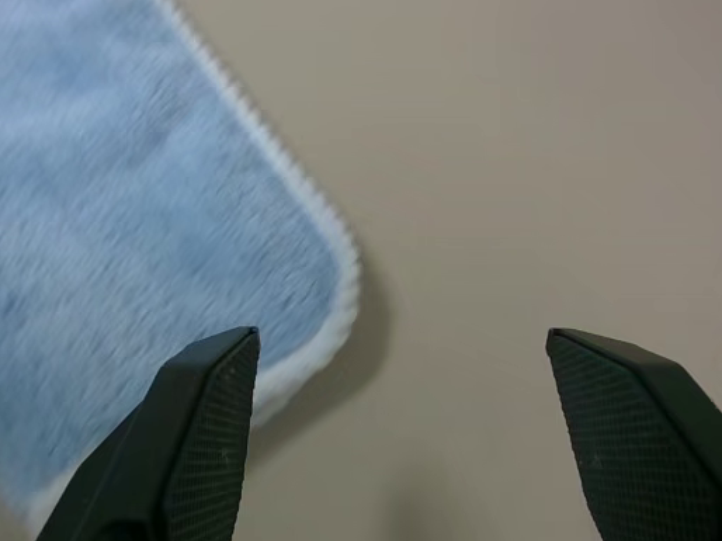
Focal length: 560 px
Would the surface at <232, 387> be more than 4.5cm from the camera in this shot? Yep.
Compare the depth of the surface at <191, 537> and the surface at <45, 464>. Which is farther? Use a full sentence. Given the surface at <191, 537> and the surface at <45, 464>, the farther one from the lens is the surface at <45, 464>.
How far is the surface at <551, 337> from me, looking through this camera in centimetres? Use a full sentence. In camera coordinates, the surface at <551, 337> has a depth of 10.1cm.
